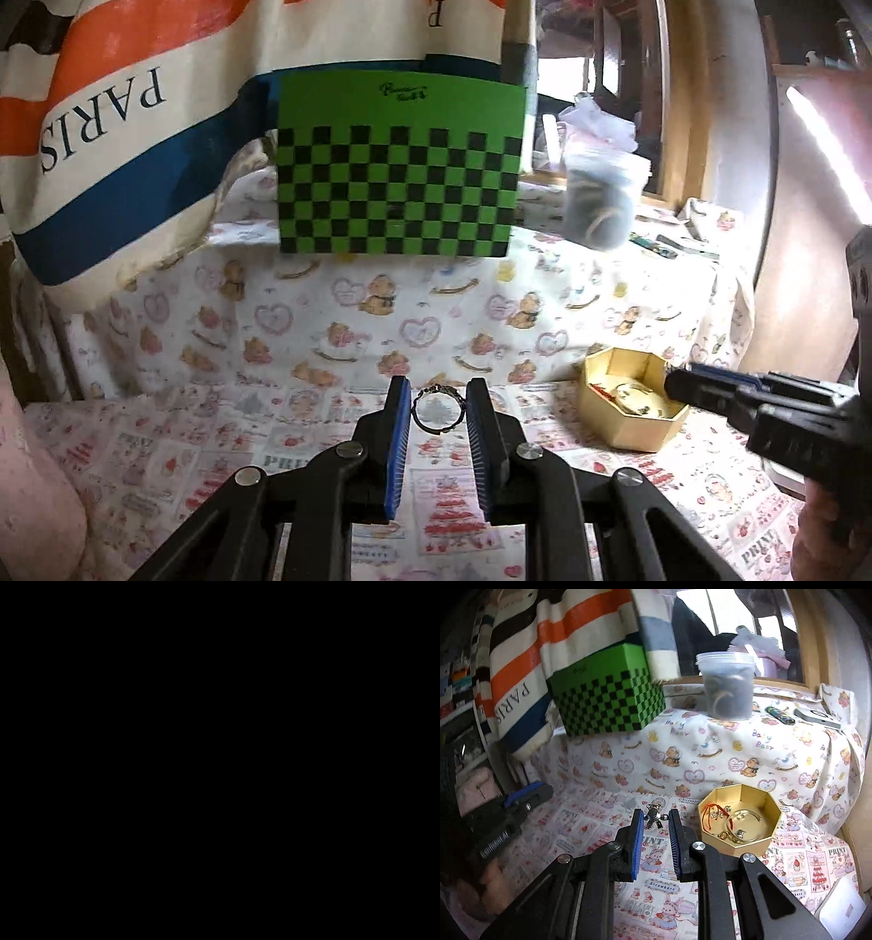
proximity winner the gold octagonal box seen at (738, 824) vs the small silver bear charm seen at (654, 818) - The small silver bear charm.
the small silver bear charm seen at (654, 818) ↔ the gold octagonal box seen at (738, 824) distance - 167 millimetres.
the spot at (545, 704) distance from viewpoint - 304 millimetres.
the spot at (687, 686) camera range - 305 millimetres.
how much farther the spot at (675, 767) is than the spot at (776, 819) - 93 millimetres.
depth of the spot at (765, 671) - 283 millimetres.
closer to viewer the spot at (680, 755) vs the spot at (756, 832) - The spot at (756, 832).
